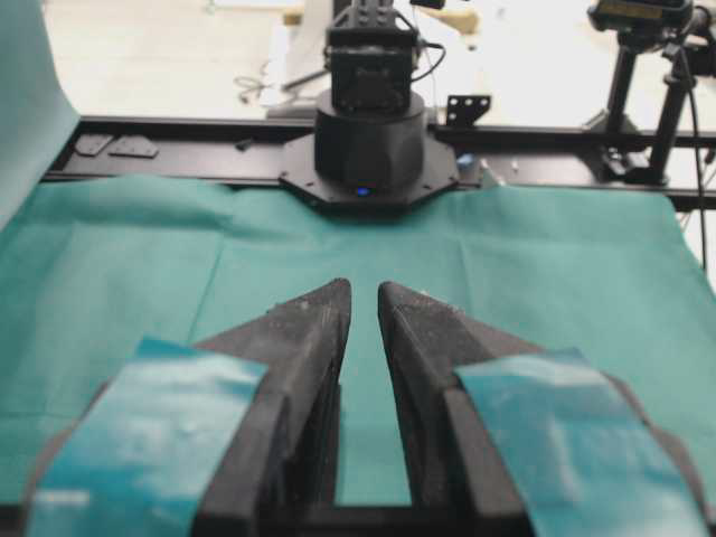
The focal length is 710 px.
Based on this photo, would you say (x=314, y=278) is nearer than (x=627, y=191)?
Yes

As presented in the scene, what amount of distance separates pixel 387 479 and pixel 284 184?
407 millimetres

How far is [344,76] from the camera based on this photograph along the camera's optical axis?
71.2 centimetres

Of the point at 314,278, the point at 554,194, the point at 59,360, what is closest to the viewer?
the point at 59,360

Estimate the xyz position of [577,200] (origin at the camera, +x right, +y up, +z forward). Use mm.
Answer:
(269, 73, 829)

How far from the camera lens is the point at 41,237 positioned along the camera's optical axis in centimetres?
70.5

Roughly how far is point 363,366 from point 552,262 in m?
0.260

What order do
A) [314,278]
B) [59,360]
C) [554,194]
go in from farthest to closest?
[554,194], [314,278], [59,360]

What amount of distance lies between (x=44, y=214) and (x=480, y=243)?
0.452 m

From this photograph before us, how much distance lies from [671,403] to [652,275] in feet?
0.642

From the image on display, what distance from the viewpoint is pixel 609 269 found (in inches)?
28.01

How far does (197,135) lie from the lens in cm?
88.2

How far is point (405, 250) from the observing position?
727 mm

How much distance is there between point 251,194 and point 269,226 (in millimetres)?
63

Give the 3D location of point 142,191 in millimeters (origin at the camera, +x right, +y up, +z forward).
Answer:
(-216, 76, 751)

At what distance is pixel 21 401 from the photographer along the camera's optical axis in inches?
20.41

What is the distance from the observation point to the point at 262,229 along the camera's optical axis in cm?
74.8

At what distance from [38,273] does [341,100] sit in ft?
1.112

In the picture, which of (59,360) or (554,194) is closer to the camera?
(59,360)

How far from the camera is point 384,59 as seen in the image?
2.284 ft

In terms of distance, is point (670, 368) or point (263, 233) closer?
point (670, 368)

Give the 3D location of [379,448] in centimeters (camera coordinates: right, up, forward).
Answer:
(2.2, -12.7, 49.1)

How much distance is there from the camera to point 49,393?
527 mm
